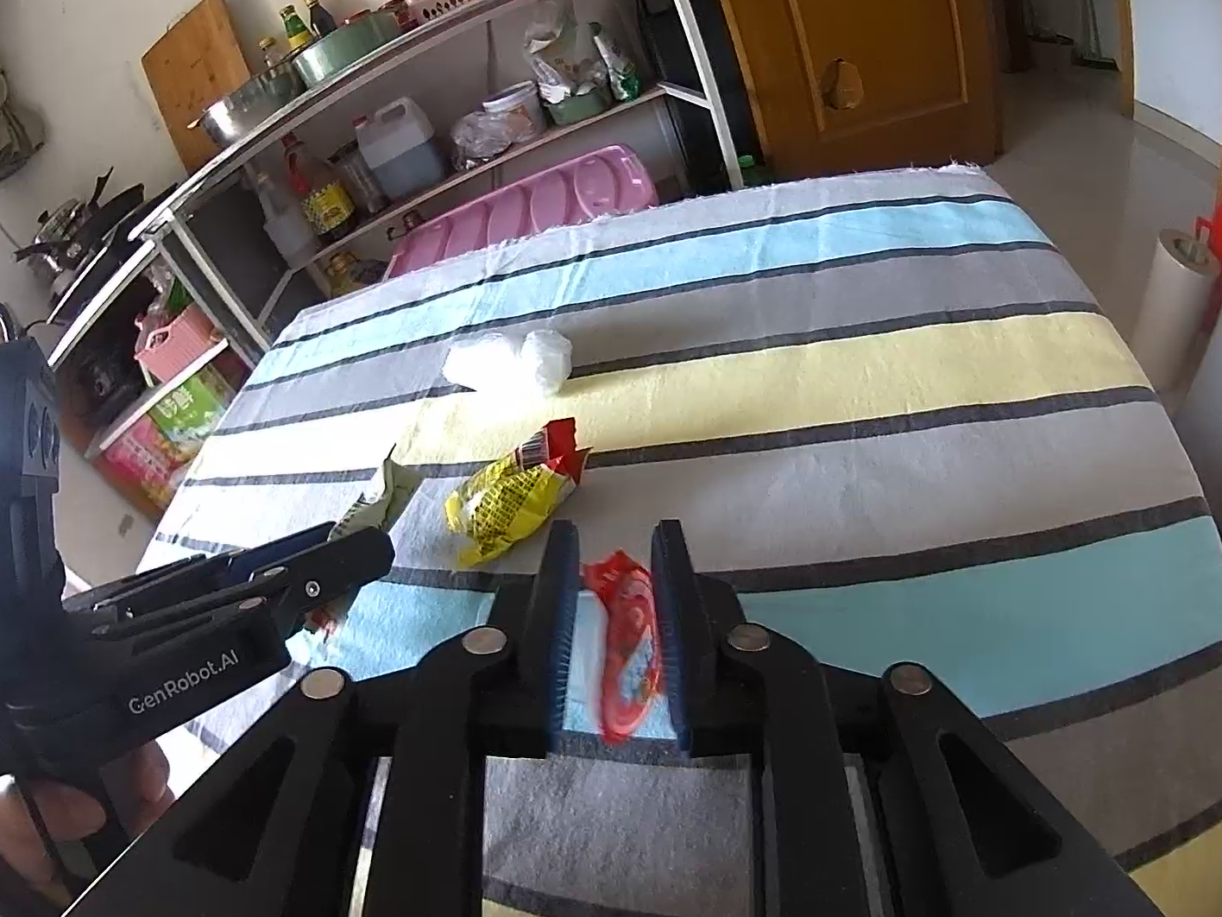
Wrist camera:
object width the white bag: 2.7 centimeters
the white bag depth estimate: 22.7 centimeters
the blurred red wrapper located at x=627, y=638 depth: 13.5 centimeters
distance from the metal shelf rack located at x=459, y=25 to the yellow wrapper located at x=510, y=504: 87.9 centimeters
